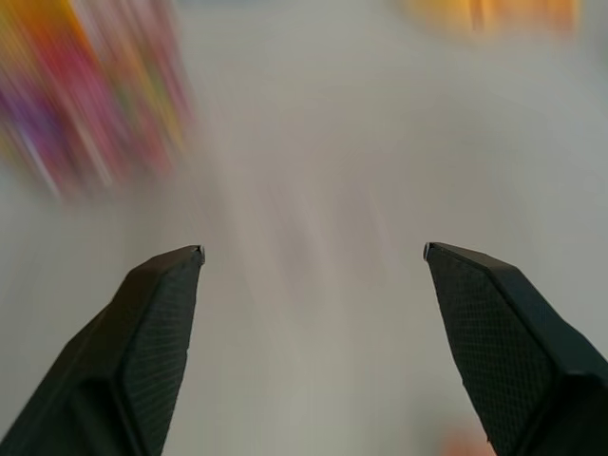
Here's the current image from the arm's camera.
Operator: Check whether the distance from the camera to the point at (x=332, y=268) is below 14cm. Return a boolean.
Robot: false
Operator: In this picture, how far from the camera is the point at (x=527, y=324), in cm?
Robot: about 6.2cm
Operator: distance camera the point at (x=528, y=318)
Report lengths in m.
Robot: about 0.063m
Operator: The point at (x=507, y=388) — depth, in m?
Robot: about 0.065m
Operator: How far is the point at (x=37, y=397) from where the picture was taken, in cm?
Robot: about 5.5cm
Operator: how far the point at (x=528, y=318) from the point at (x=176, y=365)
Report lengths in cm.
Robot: about 6.7cm
